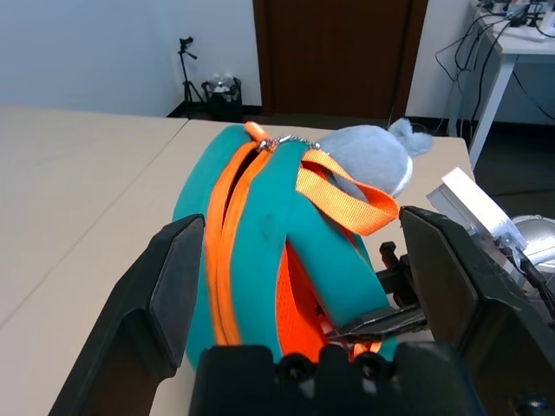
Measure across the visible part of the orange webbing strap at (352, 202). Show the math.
Physical size ≈ 6.5 cm
Edge pixels: (301, 168), (386, 224)
Size in the image = sqrt((386 - 301)^2 + (224 - 168)^2) = 102 px
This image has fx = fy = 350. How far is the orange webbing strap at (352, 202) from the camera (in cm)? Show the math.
Distance from the camera = focal length * physical size / size in the image = 350 * 6.5 / 102 = 22.3 cm
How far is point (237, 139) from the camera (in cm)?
24.7
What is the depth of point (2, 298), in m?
0.425
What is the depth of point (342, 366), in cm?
6.0
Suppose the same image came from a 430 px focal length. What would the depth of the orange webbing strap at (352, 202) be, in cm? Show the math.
Distance from the camera = focal length * physical size / size in the image = 430 * 6.5 / 102 = 27.4 cm
